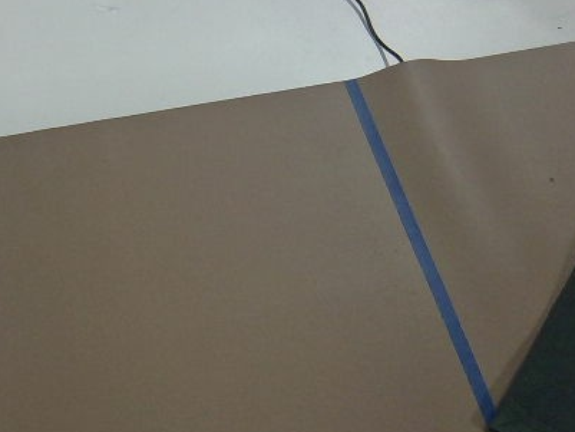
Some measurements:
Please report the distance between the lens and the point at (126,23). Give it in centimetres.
The point at (126,23) sits about 63.9 centimetres away.

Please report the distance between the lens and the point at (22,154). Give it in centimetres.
The point at (22,154) sits about 44.3 centimetres away.

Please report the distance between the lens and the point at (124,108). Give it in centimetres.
The point at (124,108) sits about 59.4 centimetres away.

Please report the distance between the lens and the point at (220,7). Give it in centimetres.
The point at (220,7) sits about 66.9 centimetres away.

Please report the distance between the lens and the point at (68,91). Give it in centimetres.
The point at (68,91) sits about 59.2 centimetres away.

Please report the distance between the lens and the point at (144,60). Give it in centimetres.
The point at (144,60) sits about 62.2 centimetres away.

